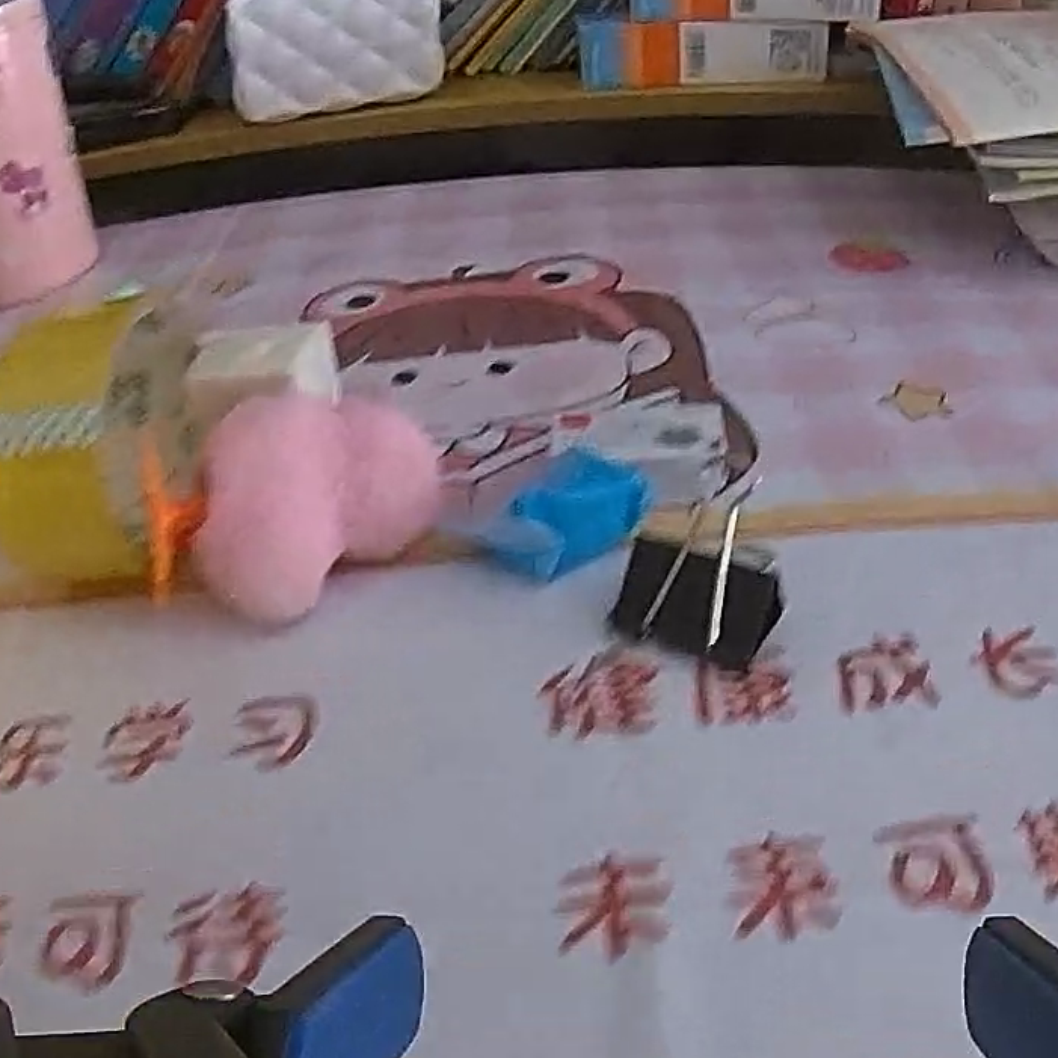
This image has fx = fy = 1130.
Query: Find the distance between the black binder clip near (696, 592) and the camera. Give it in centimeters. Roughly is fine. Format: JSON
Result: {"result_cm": 29}
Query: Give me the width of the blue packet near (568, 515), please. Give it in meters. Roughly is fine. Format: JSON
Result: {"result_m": 0.03}
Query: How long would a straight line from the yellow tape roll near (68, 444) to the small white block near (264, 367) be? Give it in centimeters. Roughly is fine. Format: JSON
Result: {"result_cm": 7}
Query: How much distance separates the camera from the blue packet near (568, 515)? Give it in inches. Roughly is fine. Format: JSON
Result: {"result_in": 12}
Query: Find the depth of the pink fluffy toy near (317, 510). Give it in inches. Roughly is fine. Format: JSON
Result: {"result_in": 12}
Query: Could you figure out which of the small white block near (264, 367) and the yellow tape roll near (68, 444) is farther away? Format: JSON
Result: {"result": "small white block"}
